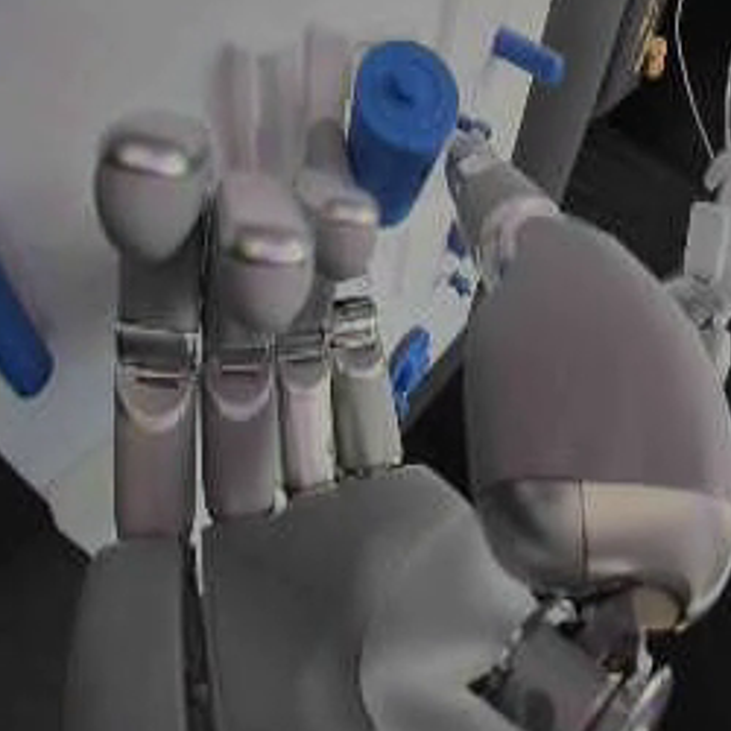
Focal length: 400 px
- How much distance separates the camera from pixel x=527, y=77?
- 0.256 metres.
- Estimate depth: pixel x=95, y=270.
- 0.106 metres.
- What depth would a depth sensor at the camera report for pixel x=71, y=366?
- 0.118 metres.
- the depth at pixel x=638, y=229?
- 1.464 metres.
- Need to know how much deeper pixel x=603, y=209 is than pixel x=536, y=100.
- 1.207 metres.
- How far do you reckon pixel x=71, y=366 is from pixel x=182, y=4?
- 0.102 metres.
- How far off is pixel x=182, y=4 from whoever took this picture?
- 0.079 metres.
